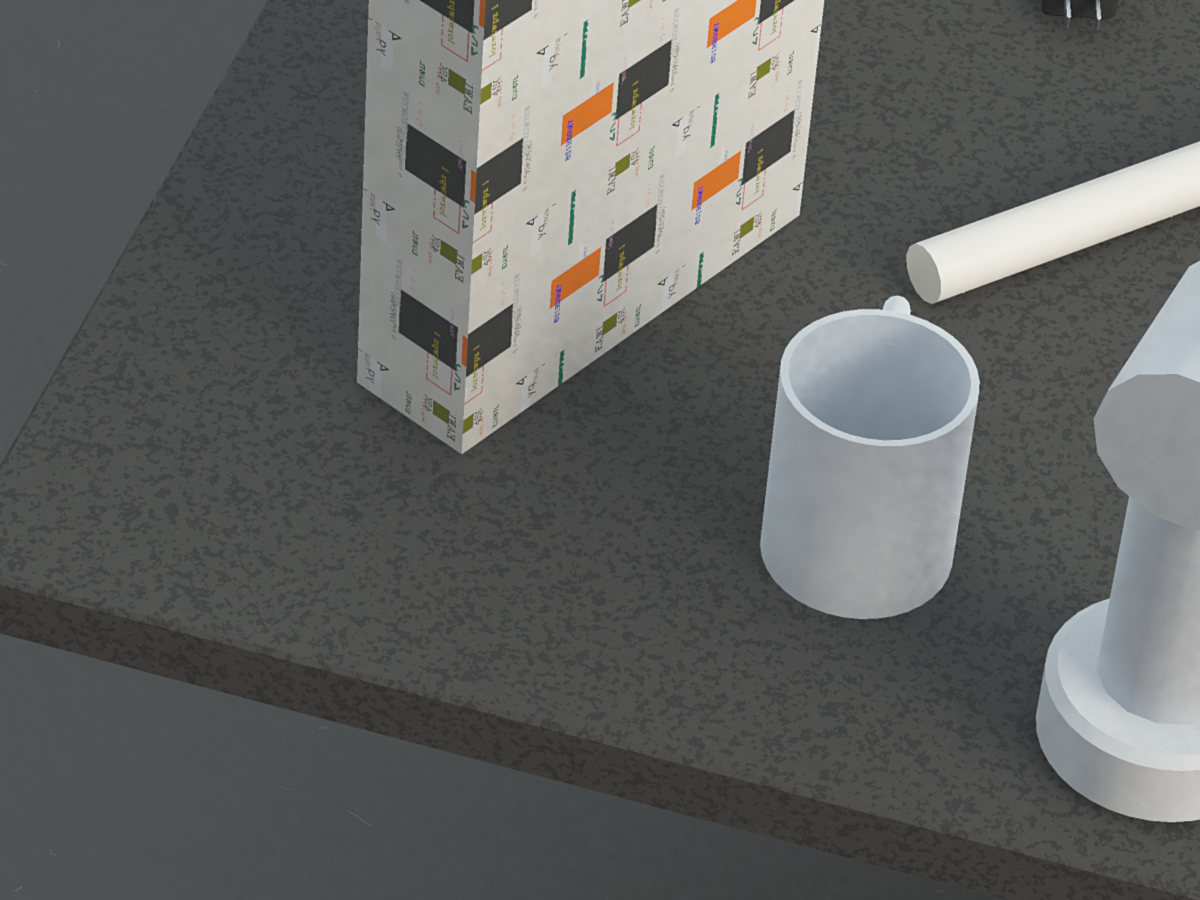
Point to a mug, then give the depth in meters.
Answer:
(859,492), 1.718 meters

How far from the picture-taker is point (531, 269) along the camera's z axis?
1781mm

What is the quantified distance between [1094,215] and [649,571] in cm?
25.9

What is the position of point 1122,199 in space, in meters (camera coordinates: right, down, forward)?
(0.209, -0.100, 1.907)

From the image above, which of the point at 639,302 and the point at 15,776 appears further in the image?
the point at 15,776

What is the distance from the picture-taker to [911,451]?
170.6 cm

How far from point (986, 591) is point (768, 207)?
207 mm

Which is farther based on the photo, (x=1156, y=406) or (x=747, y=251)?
(x=747, y=251)

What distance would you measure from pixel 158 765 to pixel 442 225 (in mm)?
819

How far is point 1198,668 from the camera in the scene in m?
1.666

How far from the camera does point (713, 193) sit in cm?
185.8

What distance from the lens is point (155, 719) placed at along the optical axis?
253.0 centimetres

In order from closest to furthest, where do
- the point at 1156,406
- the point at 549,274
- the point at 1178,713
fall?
the point at 1156,406 → the point at 1178,713 → the point at 549,274

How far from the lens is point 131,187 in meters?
2.835

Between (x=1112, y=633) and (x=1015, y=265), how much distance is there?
0.252m

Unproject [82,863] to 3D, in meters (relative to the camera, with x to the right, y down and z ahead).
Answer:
(-0.266, 0.213, 2.455)

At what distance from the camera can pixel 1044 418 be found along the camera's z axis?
1.847 metres

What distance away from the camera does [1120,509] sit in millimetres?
1813
